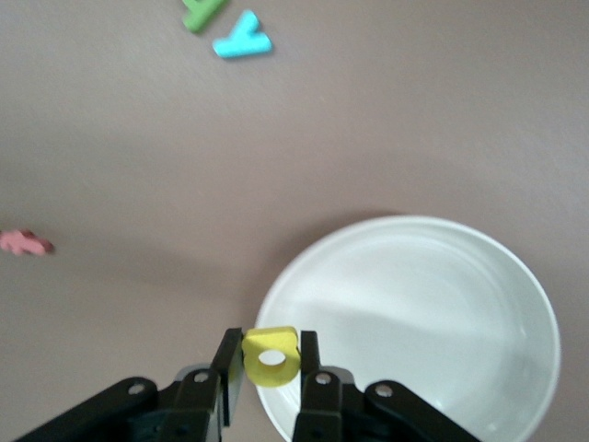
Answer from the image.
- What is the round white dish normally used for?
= It is normally used for holding or serving food.
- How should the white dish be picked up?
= Grip it gently by the rim.
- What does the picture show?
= A black gripper holds a yellow piece with a hole by a round white dish, with green, blue and pink pieces elsewhere on a plain surface.
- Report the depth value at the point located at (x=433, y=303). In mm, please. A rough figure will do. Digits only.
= 244
